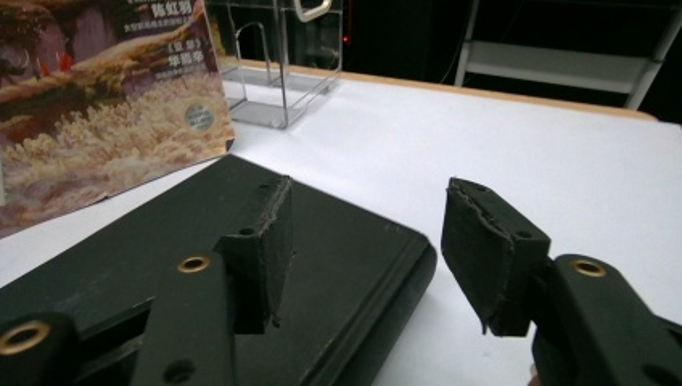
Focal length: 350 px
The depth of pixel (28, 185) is 233 mm.
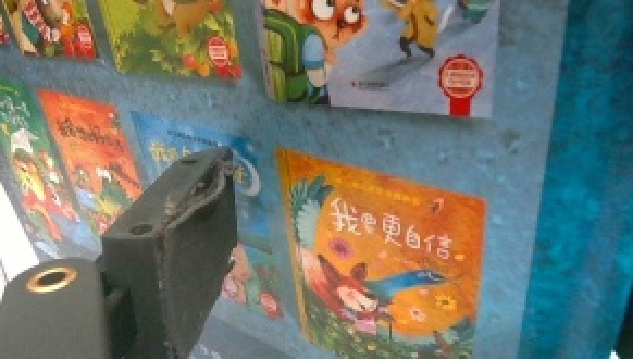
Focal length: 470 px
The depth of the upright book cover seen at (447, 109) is 69 mm.
